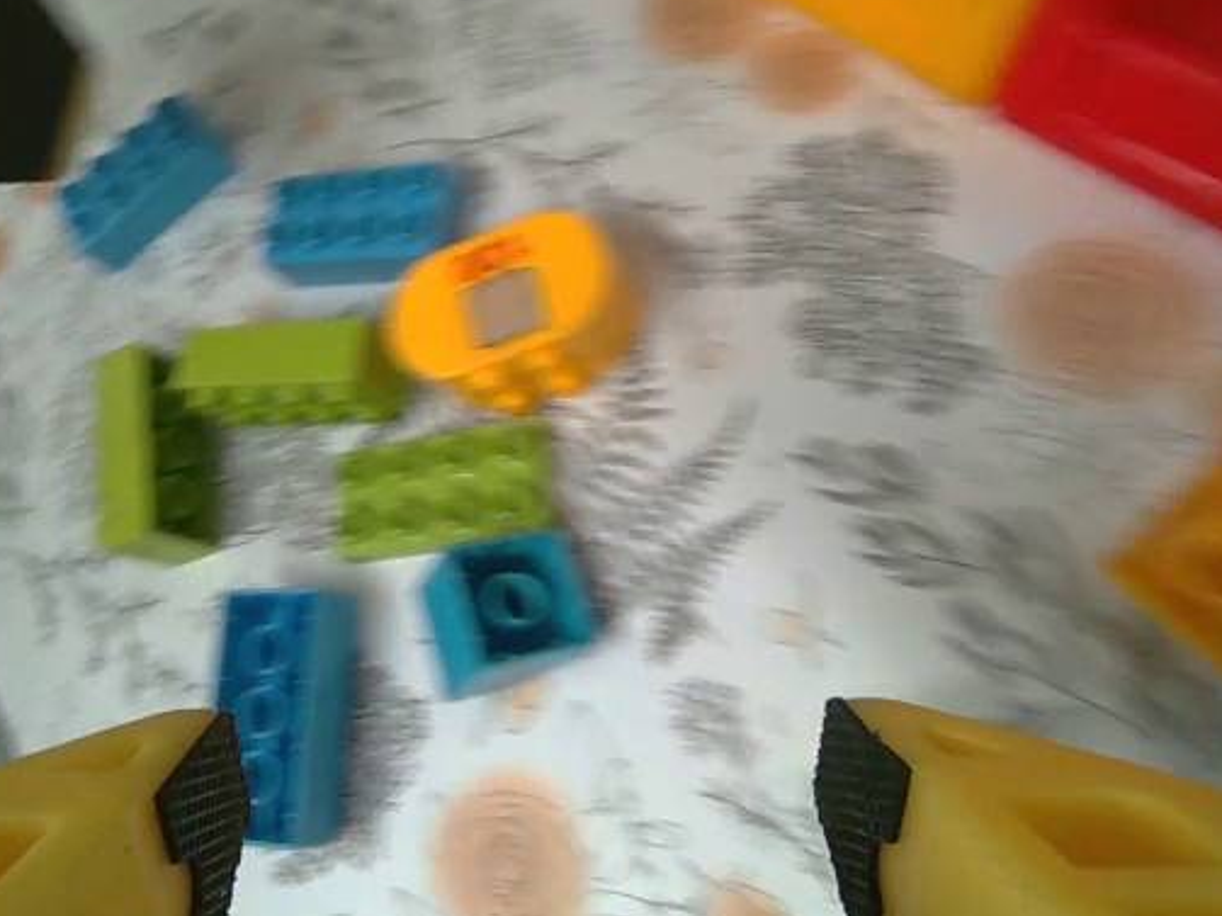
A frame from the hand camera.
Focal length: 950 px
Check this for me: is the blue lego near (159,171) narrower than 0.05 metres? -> yep
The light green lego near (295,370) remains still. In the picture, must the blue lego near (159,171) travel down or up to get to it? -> down
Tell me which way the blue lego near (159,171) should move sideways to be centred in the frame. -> right
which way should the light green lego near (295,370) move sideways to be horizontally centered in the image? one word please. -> right
